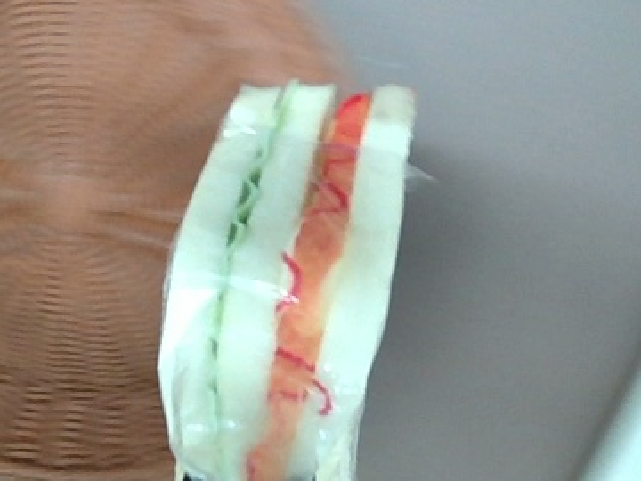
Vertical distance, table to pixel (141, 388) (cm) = 2.0
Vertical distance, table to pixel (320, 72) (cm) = 5.6
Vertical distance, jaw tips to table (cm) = 21.2
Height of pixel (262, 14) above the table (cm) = 5.3
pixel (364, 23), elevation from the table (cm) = 0.0
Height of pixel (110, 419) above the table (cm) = 3.0
